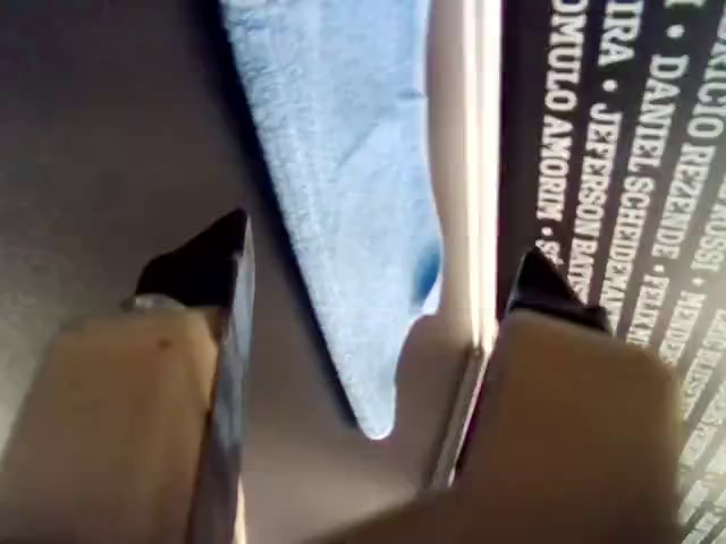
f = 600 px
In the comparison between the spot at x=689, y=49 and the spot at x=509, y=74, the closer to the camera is the spot at x=689, y=49.
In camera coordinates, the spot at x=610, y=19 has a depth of 0.493 m.
